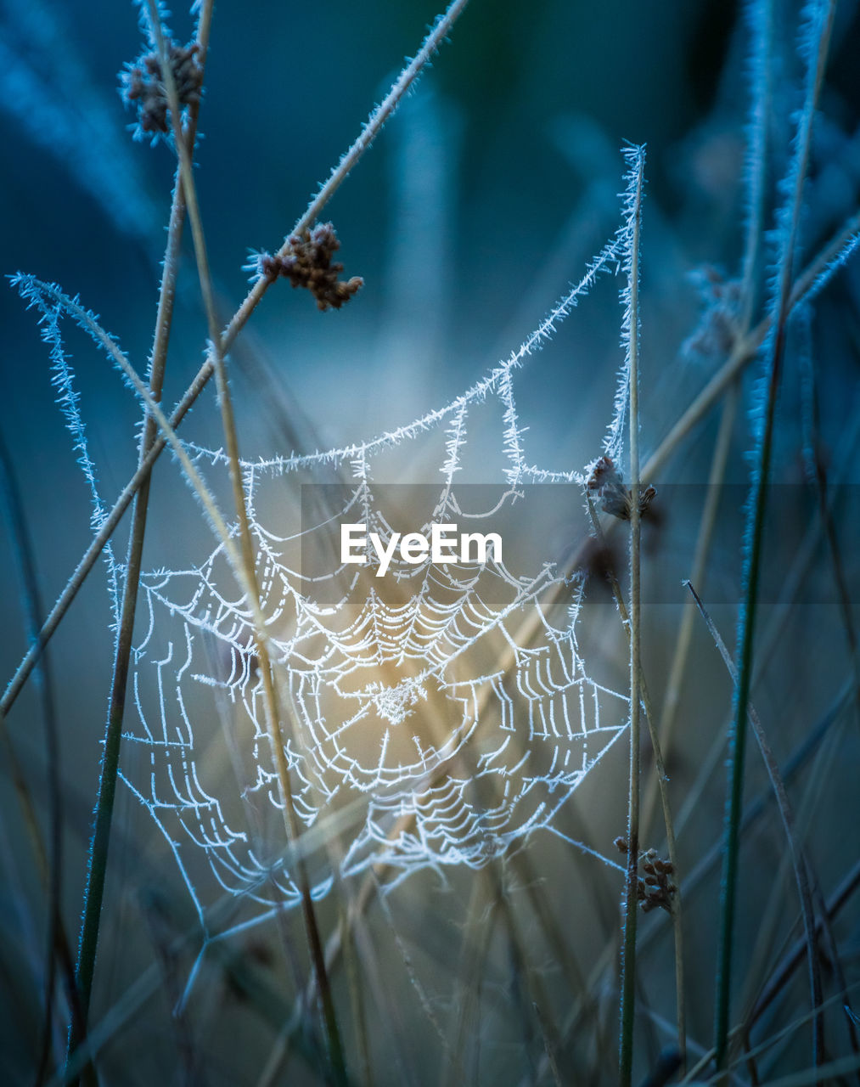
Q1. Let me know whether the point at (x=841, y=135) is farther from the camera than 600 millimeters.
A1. no

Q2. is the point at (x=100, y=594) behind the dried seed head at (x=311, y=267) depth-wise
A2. yes

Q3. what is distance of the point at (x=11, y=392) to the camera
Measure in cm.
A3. about 27.9 centimeters

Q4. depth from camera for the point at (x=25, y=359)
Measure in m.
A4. about 0.276 meters

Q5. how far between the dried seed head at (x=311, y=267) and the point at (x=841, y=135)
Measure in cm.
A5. about 21.3 centimeters

